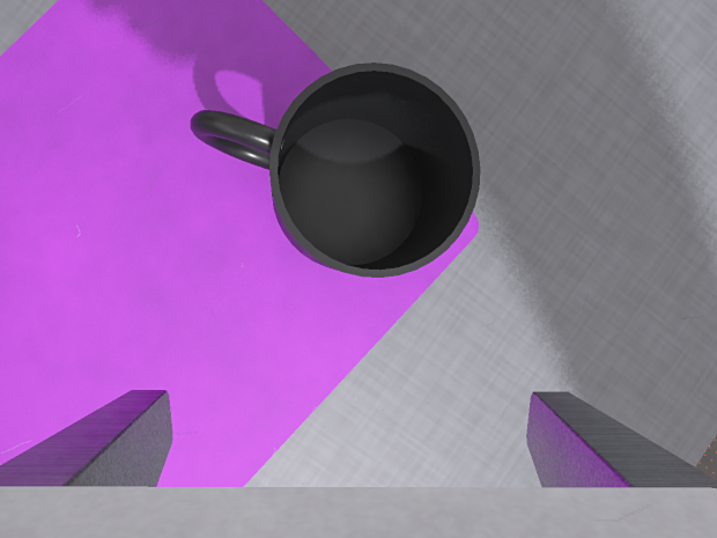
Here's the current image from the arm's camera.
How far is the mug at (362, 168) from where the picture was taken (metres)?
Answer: 0.300
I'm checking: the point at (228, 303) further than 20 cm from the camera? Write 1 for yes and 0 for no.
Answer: 1
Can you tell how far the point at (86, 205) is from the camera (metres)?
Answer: 0.286
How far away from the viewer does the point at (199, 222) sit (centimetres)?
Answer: 29.4
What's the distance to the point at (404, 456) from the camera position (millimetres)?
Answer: 312
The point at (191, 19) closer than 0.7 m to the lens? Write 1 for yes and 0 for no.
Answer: 1
